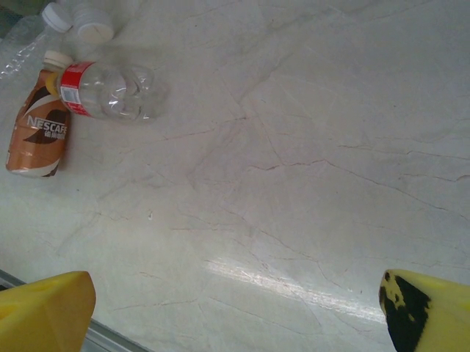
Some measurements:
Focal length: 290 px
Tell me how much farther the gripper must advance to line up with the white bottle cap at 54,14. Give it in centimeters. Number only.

34.7

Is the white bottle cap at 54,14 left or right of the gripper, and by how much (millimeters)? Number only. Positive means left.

+227

